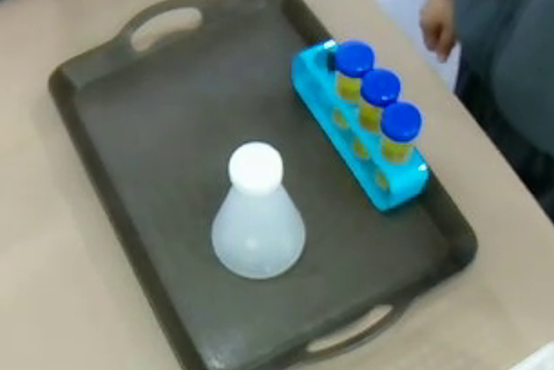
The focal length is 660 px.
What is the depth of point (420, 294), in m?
0.555
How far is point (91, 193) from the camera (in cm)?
63.4
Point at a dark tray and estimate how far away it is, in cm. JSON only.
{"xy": [158, 111], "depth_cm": 66.1}
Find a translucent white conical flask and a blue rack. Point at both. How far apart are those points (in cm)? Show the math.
Translucent white conical flask: at (257, 227), depth ≈ 52.5 cm
Blue rack: at (391, 184), depth ≈ 56.2 cm
Gap in the image plane ≈ 12.4 cm
Depth gap = 56.2 - 52.5 = 3.7 cm
Straight-line distance = √(gap in the image plane² + depth gap²) = √(12.4² + 3.7²) = 12.9 cm
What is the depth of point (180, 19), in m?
0.709
